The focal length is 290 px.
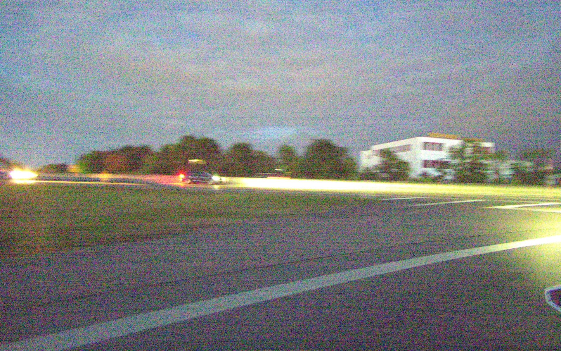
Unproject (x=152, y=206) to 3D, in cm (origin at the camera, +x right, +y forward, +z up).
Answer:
(-449, 996, -97)

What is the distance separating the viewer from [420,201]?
16.5m

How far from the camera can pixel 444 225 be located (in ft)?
27.0

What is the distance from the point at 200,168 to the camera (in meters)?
67.2

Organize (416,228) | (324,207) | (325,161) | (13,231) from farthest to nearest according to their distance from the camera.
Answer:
1. (325,161)
2. (324,207)
3. (416,228)
4. (13,231)

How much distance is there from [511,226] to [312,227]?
19.3 feet

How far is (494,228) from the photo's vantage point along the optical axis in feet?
26.3

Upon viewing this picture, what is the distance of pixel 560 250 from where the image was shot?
5.77 meters

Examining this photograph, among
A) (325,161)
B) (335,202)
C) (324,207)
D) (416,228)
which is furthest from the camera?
(325,161)

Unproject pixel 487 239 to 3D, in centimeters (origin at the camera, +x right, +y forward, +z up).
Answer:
(459, 645, -133)

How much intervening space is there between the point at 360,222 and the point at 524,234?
401 centimetres

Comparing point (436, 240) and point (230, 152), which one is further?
point (230, 152)

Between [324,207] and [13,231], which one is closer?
[13,231]

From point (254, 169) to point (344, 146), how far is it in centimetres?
2877

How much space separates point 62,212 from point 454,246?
10224mm

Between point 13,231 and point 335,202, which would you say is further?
point 335,202

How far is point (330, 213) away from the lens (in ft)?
32.7

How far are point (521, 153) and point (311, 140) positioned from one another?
41674 millimetres

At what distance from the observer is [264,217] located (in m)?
8.67

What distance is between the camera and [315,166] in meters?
57.5

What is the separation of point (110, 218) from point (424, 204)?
1392cm

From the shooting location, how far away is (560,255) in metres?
5.37

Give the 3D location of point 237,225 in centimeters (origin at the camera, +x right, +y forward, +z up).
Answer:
(-112, 718, -114)
